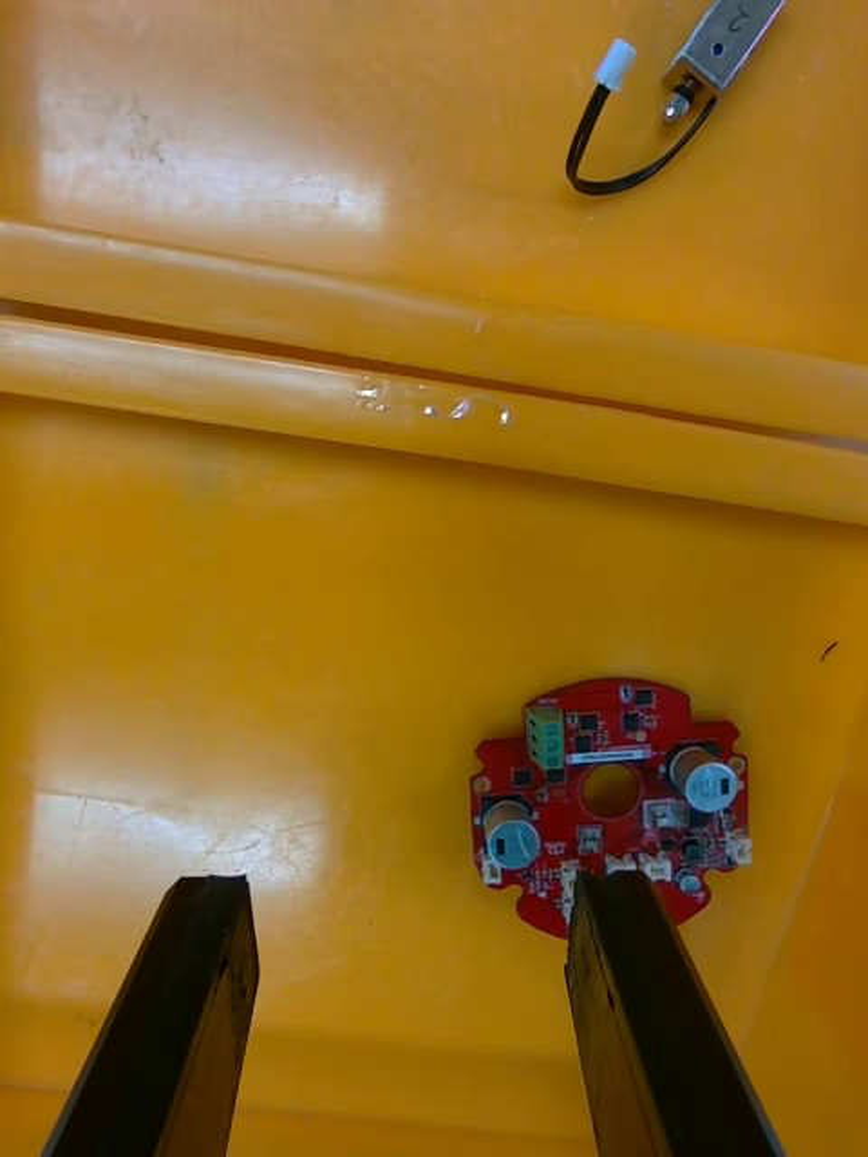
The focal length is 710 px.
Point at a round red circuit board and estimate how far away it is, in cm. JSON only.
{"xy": [601, 778], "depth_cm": 23.4}
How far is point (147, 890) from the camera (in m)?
0.249
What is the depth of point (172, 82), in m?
0.185
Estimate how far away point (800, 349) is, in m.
0.204
